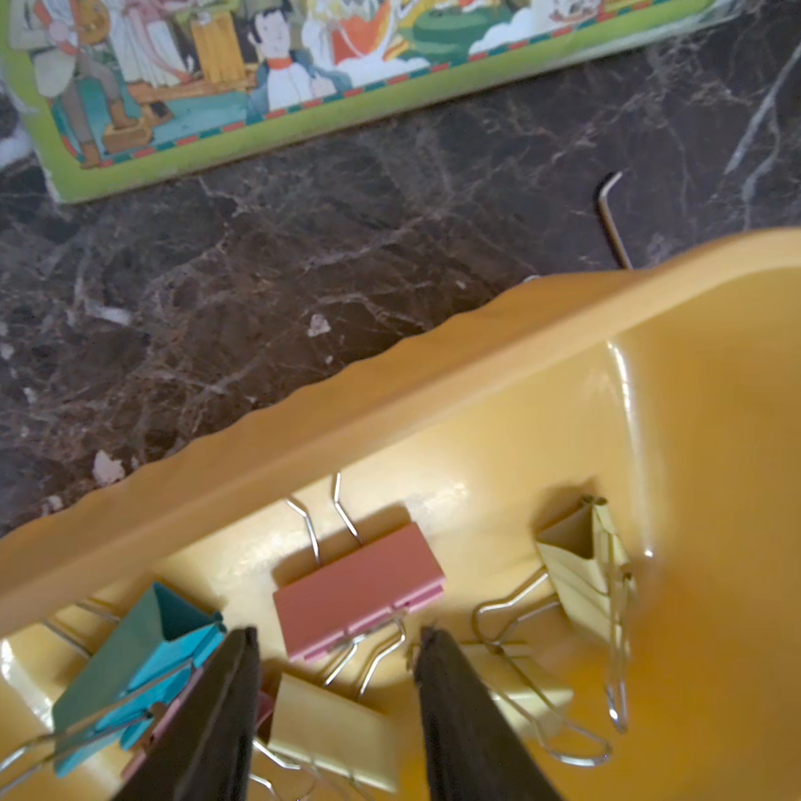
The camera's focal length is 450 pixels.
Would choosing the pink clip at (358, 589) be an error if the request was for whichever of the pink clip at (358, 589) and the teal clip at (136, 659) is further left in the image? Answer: Yes
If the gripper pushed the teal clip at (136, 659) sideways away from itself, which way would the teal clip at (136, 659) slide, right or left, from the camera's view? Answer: Left
